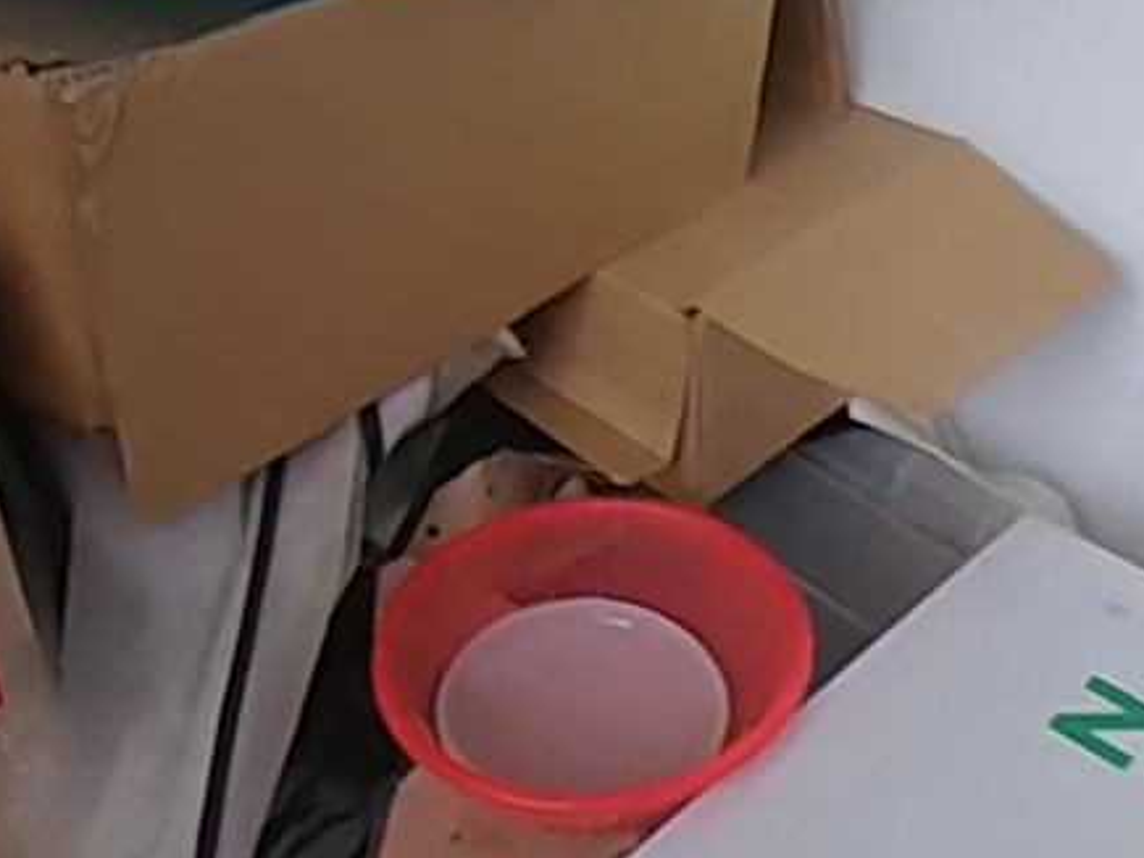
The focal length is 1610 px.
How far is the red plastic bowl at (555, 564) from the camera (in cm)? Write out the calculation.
Edges: (370, 663), (814, 663)
Physical span ≈ 18.3 cm
Span in the image = 814 - 370 = 444 px
Depth = focal length · physical span / span in the image = 1610 · 18.3 / 444 = 66.4 cm
